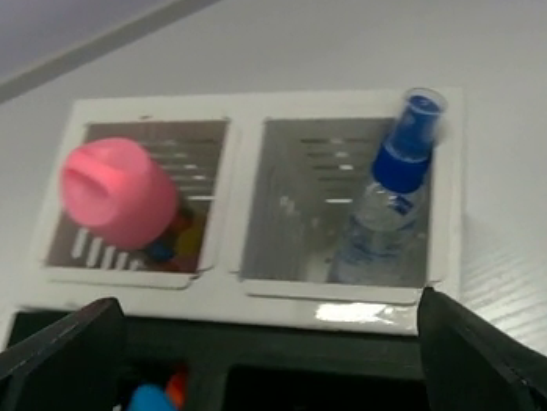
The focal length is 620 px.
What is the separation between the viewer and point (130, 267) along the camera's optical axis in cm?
28.5

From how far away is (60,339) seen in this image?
0.114 m

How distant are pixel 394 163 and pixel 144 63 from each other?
0.302 meters

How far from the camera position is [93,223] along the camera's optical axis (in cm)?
25.6

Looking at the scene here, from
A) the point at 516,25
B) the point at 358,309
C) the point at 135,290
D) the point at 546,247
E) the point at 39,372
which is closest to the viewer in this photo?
the point at 39,372

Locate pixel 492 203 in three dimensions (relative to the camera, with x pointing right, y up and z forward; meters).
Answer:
(0.134, 0.001, 0.373)

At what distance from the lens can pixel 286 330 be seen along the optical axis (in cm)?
23.3

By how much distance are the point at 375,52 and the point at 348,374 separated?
28.8 cm

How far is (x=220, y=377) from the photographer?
0.231 m

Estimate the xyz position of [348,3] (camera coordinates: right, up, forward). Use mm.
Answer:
(58, 153, 475)

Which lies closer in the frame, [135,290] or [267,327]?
[267,327]

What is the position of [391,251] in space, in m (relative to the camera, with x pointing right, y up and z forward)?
(0.052, -0.020, 0.271)

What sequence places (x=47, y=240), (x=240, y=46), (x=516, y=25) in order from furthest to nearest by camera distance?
(x=240, y=46) → (x=516, y=25) → (x=47, y=240)

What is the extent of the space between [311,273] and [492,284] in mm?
105

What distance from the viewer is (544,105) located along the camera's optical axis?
0.394 metres

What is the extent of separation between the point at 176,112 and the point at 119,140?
1.46 inches

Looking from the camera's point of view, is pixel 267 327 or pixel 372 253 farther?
pixel 372 253

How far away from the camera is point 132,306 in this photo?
0.831 ft

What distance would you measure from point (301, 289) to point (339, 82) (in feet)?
0.787

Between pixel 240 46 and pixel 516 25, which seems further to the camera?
pixel 240 46

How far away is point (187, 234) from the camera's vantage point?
0.287 meters

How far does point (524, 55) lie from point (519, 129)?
59 mm

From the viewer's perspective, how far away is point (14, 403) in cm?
9.3
